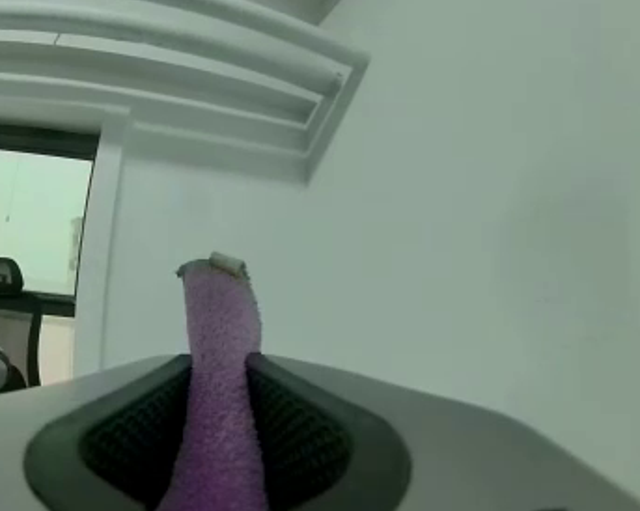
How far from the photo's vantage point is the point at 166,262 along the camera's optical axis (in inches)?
40.89

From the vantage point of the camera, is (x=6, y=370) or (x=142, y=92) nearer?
(x=6, y=370)

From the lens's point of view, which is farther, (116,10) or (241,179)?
(241,179)

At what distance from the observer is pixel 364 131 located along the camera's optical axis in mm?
1116

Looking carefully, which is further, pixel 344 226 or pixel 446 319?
pixel 344 226

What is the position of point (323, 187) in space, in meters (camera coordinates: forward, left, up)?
(1.329, -0.025, 0.316)

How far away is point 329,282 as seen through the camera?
124.2cm

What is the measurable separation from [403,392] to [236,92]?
57.45 inches

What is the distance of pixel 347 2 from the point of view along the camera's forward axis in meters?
1.152

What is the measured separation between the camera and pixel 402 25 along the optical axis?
0.907m

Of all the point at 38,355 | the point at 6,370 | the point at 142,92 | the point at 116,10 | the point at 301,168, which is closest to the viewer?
the point at 6,370

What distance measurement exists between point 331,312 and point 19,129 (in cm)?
169.7

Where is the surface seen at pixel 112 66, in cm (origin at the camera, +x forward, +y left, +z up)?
(81.7, 83.6, 82.5)

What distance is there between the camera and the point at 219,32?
2.799 ft

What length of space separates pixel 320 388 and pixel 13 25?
1377mm

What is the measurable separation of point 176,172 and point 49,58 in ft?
2.620

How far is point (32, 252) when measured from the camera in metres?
0.849

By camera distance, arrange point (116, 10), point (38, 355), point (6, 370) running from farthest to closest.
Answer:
point (38, 355), point (116, 10), point (6, 370)

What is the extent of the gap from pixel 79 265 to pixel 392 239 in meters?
1.147

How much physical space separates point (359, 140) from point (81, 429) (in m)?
1.228

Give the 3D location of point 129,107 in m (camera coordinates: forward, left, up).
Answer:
(0.916, 0.785, 0.647)

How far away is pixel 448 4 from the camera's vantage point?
0.737m

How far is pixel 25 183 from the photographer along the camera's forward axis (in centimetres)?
80.9
